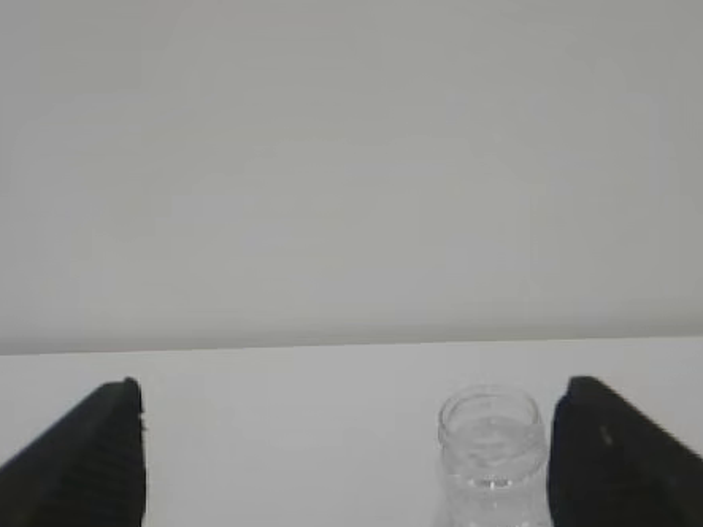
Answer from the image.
i need the depth for the spot at pixel (153, 51)
No need to be exact. Use a full sentence.
The spot at pixel (153, 51) has a depth from the camera of 49 cm.
i need the depth for the spot at pixel (597, 516)
No need to be exact. Use a full sentence.
The spot at pixel (597, 516) has a depth from the camera of 10 cm.
i need the depth for the spot at pixel (80, 515)
No need to be exact. Use a full sentence.
The spot at pixel (80, 515) has a depth from the camera of 10 cm.
i need the depth for the spot at pixel (319, 138)
No need to be exact. Use a full sentence.
The spot at pixel (319, 138) has a depth from the camera of 50 cm.
